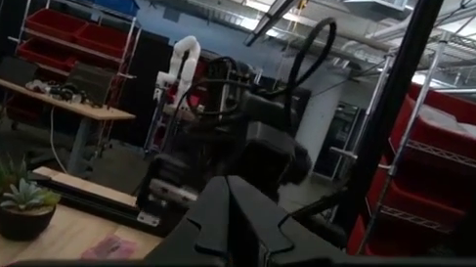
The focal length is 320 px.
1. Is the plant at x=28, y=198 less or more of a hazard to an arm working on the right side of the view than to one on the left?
less
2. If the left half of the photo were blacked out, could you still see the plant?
no
